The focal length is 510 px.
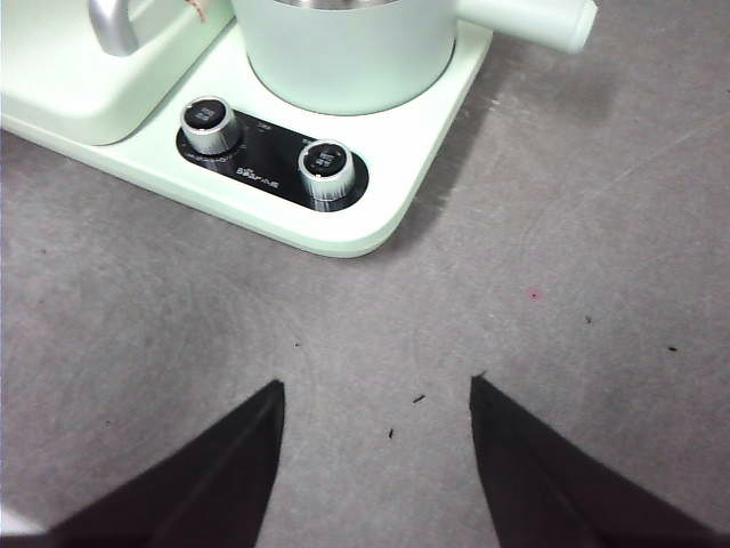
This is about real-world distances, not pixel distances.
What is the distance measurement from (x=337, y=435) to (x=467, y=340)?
0.333ft

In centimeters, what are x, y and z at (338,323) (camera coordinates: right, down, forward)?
(-2.4, 3.4, 34.1)

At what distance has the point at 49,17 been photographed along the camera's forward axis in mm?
354

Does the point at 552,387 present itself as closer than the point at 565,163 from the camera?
Yes

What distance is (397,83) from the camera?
0.337 m

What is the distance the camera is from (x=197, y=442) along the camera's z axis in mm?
90

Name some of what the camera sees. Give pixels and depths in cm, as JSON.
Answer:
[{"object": "black panel", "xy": [272, 160], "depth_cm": 33.4}, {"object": "tabletop", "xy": [570, 287], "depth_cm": 34.9}]

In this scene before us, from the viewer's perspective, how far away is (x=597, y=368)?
323 mm

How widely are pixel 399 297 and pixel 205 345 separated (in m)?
0.132

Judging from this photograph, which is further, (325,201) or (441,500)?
(325,201)

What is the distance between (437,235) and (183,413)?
205mm

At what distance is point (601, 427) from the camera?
0.307 metres

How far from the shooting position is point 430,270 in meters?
0.358

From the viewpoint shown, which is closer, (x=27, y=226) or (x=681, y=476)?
(x=681, y=476)

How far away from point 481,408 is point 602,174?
0.338 meters

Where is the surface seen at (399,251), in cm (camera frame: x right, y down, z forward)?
(1.8, -1.5, 36.5)

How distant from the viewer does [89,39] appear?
341 millimetres

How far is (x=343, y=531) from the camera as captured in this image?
285mm
